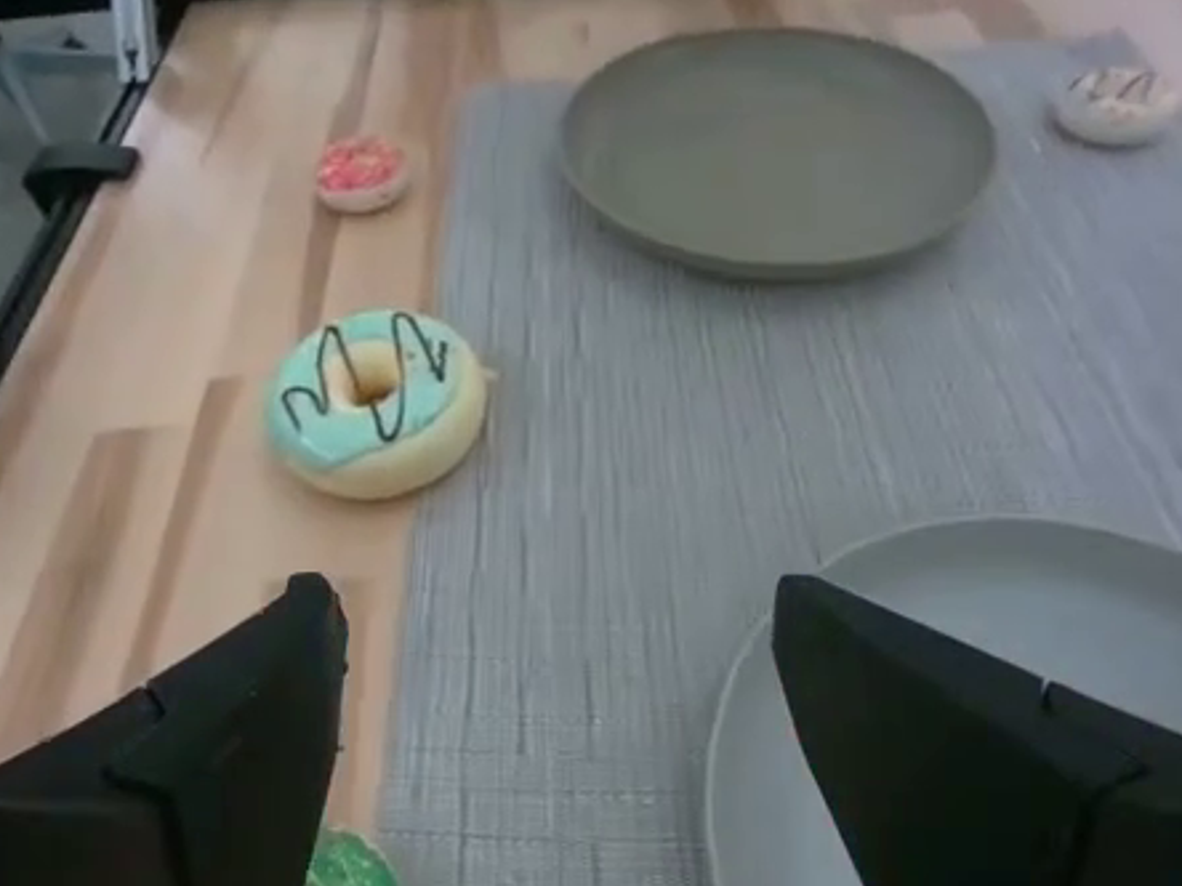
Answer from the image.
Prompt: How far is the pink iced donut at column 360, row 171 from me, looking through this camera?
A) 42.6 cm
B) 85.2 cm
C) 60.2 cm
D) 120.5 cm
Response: A)

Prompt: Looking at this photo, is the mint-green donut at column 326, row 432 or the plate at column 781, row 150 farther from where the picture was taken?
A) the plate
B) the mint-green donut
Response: A)

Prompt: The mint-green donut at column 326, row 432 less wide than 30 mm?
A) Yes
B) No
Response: B)

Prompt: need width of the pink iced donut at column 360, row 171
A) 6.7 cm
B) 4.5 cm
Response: B)

